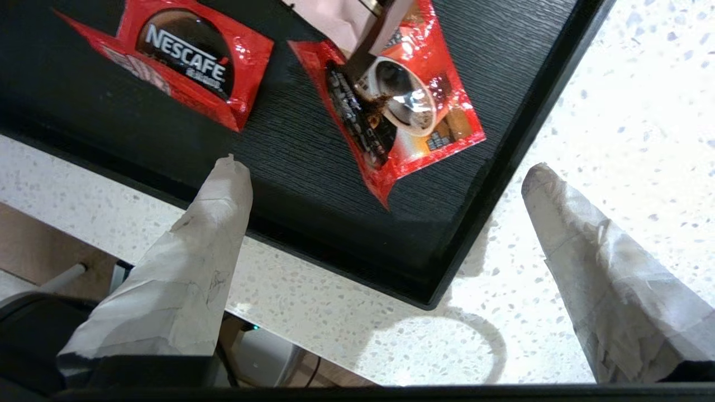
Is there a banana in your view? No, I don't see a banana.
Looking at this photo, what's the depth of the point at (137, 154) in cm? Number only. 17.4
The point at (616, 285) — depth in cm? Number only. 7.2
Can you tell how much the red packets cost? No, I can't tell their price from the photo.
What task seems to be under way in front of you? handling coffee packets on a tray
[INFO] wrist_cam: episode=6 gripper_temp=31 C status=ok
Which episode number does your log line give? episode 6
